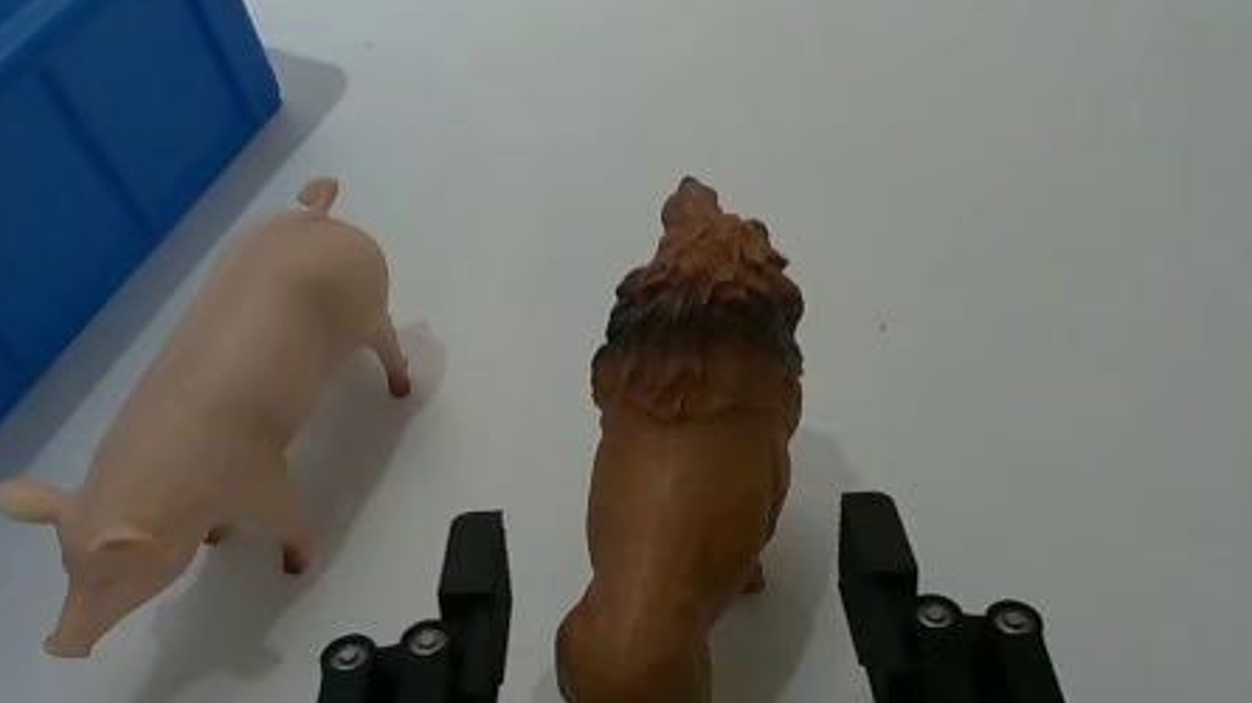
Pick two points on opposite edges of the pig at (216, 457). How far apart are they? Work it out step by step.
True span ≈ 8.4 cm
Edge pixels: (56, 621), (387, 283)
Span in pixels = √((387 − 56)² + (621 − 283)²) = 473 px
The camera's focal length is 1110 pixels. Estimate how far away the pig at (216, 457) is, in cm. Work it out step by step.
Distance from the camera = focal length × true span / span in pixels = 1110 × 8.4 / 473 = 19.7 cm
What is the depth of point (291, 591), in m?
0.216
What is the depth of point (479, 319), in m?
0.261
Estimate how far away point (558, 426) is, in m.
0.237
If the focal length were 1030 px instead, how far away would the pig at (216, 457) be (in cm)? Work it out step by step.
Distance from the camera = focal length × true span / span in pixels = 1030 × 8.4 / 473 = 18.3 cm
